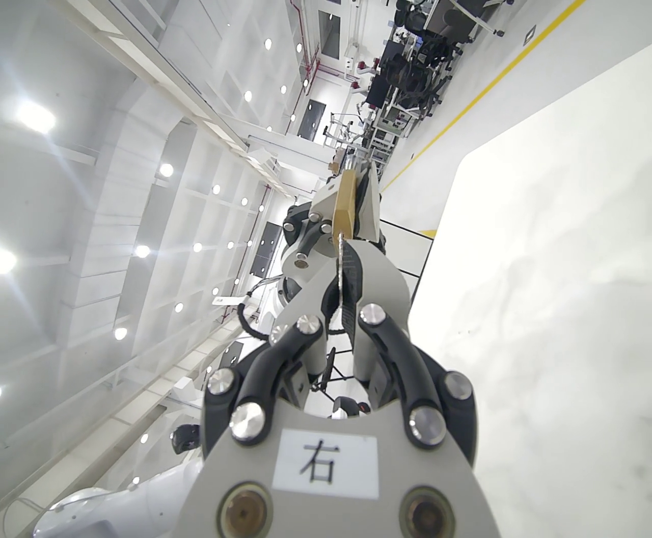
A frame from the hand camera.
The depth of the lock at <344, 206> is 0.14 m.
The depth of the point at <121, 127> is 3.00 m.
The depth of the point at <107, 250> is 3.36 m.
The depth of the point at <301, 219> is 0.20 m.
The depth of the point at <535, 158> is 0.33 m.
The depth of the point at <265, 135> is 5.36 m.
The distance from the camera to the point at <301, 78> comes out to 6.49 m.
